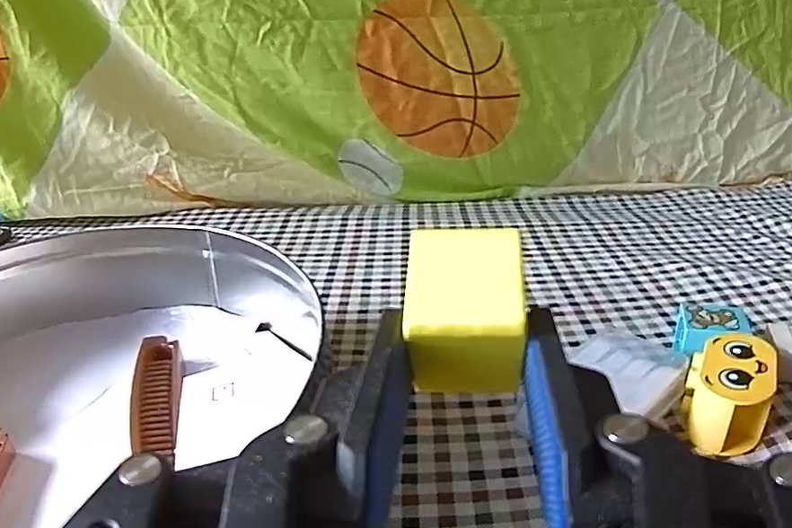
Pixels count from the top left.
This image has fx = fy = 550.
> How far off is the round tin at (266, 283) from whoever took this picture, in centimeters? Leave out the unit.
27.6
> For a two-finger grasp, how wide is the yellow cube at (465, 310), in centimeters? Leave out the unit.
2.5
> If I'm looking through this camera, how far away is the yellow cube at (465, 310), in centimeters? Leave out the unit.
10.8
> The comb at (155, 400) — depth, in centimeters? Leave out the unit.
20.7
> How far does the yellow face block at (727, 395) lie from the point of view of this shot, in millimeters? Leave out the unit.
203
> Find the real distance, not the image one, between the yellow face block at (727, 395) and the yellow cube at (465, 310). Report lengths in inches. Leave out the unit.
6.3
